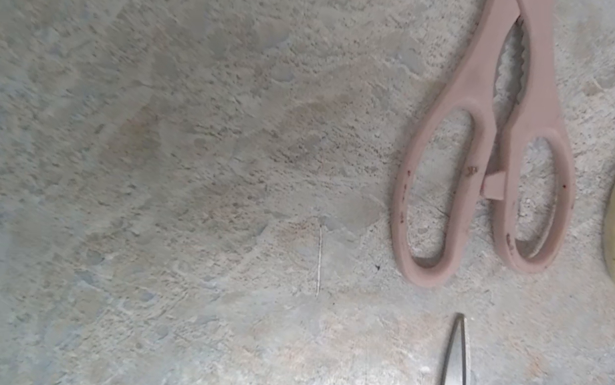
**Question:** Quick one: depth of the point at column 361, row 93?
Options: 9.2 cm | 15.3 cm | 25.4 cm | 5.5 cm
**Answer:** 15.3 cm

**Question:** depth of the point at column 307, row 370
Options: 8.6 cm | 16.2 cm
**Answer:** 16.2 cm

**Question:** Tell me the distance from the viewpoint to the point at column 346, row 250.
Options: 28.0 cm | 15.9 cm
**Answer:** 15.9 cm

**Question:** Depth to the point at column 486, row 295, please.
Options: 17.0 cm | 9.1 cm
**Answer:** 17.0 cm

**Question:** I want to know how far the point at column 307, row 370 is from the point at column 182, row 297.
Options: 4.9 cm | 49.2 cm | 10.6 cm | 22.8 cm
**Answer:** 4.9 cm

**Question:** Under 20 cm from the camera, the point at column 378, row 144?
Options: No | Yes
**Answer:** Yes

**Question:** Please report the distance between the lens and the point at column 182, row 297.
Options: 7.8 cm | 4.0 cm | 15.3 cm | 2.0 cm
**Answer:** 15.3 cm

